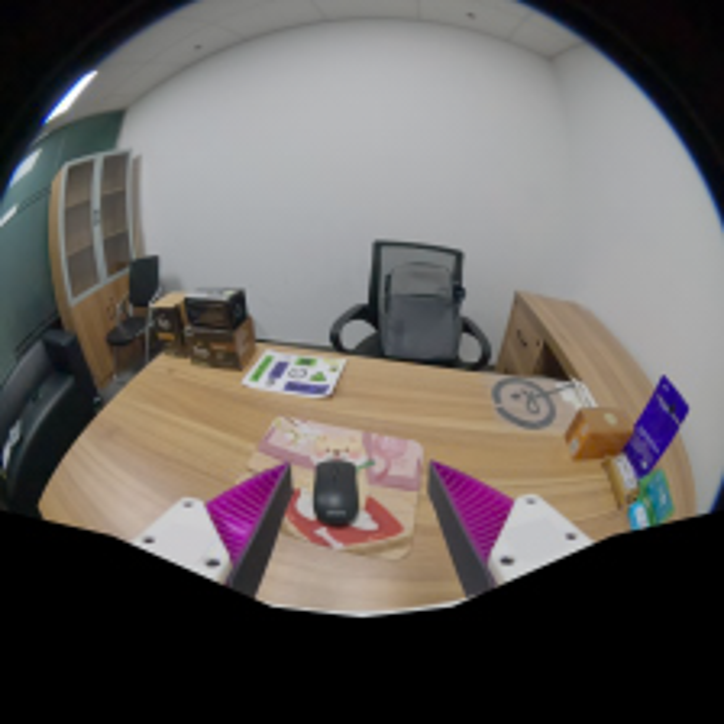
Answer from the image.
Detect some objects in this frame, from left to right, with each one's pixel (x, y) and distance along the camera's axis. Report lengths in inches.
- black office chair: [143, 276], 62.5 in
- brown cardboard box: [169, 315], 21.9 in
- brown cardboard box: [208, 347], 22.3 in
- white printed paper sheet: [311, 376], 23.5 in
- black computer mouse: [334, 496], 12.8 in
- black office chair: [386, 256], 48.3 in
- gray backpack: [421, 302], 44.3 in

